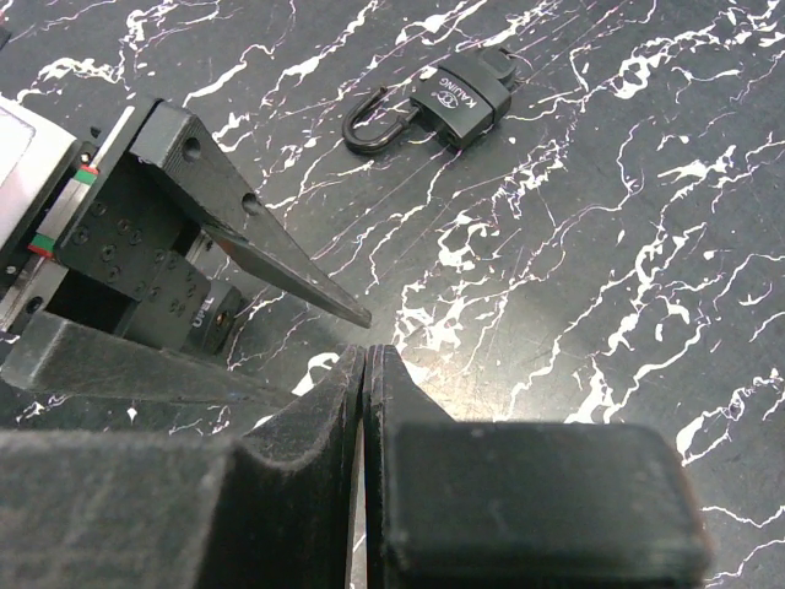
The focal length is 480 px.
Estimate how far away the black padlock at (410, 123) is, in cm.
34.2
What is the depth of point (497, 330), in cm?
31.0
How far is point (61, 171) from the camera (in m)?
0.143
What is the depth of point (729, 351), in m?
0.304
